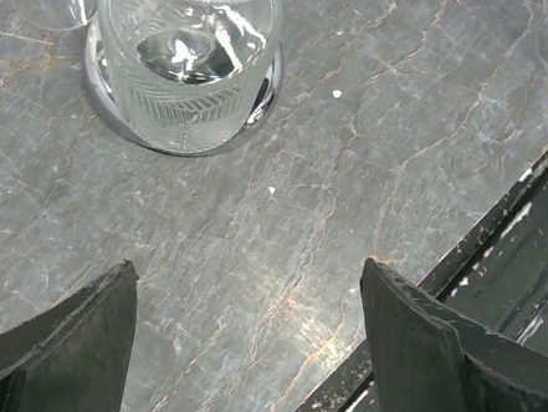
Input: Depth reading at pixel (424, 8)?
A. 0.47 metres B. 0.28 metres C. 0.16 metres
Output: A.
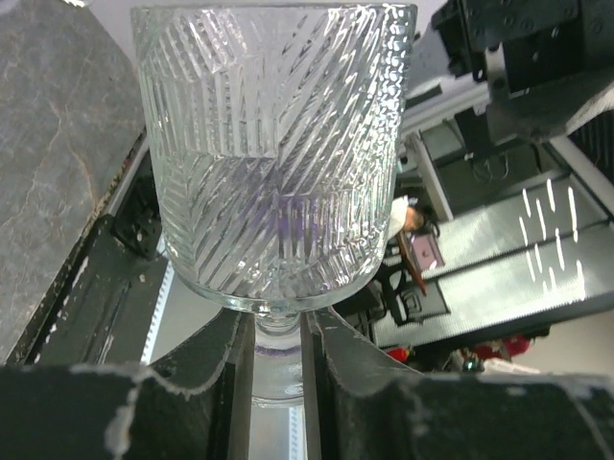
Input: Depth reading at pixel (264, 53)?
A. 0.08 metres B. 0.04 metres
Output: A.
